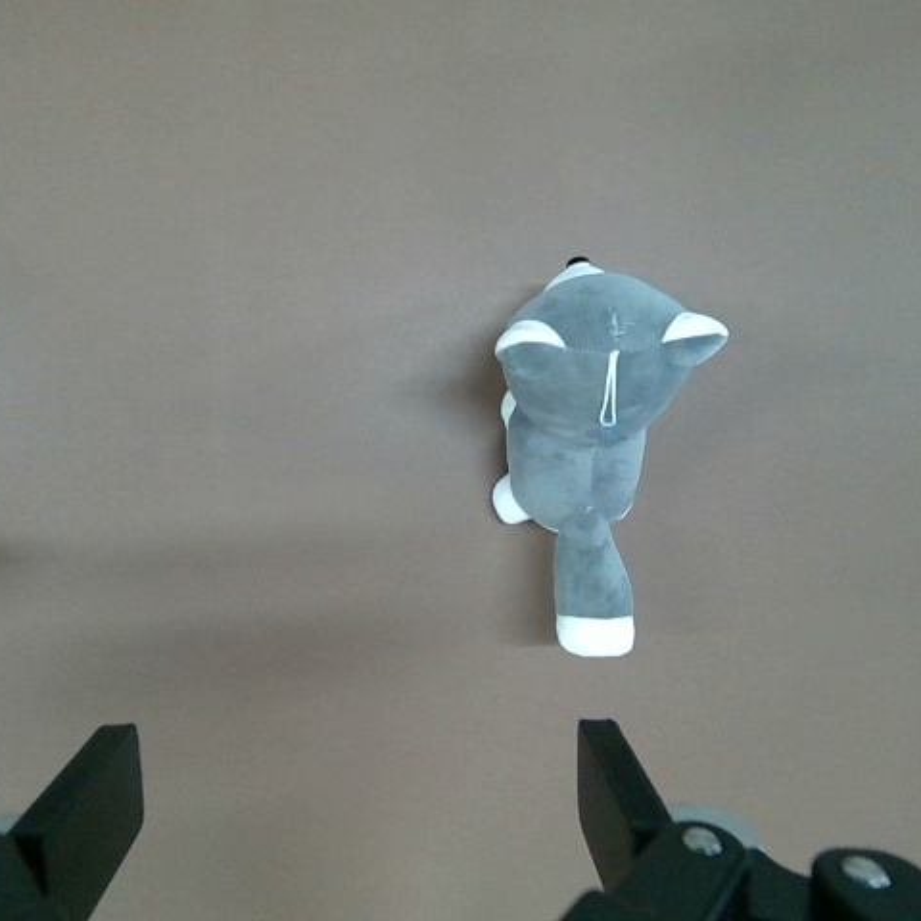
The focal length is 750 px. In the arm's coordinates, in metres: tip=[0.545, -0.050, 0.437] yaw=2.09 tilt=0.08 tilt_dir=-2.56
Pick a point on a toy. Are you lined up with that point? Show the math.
Toy: at (599, 354)
Spot straight below the gripper: (394, 517)
Error right in the image ~ 0.128 m
Error up in the image ~ 0.115 m
Image right, in the arm's axes = (cos(yaw), sin(yaw)) = (cos(2.09), sin(2.09)) = (-0.496, 0.868)
Image up, in the arm's axes = (-sin(yaw), cos(yaw)) = (-0.868, -0.496)
Move = error right * image right + error up * image up = 0.128 * (-0.496, 0.868) + 0.115 * (-0.868, -0.496) = (-0.163, 0.054) m
New position = tip + move = (0.545, -0.050) + (-0.163, 0.054) = (0.382, 0.004) m
Length of the move = sqrt((-0.163)**2 + 0.054**2) = 0.172 m
Lined up (within 0.02 m)? 0.172 >= 0.02, so no
